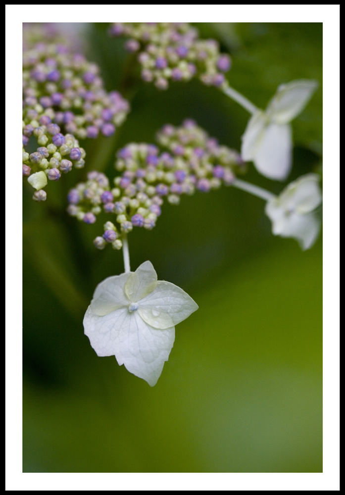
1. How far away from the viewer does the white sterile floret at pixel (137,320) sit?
around 15.2 cm
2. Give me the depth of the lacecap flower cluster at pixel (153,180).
around 16.5 cm
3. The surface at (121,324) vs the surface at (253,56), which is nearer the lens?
the surface at (121,324)
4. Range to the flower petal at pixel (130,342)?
around 15.0 cm
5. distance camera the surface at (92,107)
around 17.2 cm
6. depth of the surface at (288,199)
around 17.8 cm
